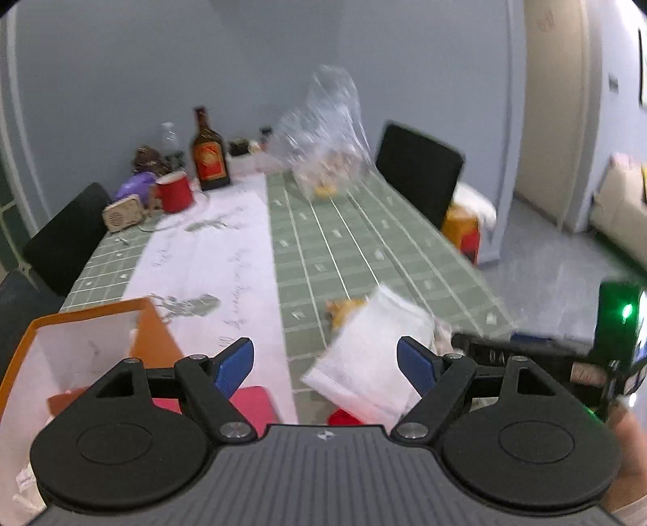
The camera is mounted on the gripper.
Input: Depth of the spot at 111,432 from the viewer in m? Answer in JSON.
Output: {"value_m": 0.049}
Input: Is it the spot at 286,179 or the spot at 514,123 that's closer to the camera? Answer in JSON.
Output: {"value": "spot at 286,179"}
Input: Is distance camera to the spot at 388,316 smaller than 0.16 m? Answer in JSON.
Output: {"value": false}
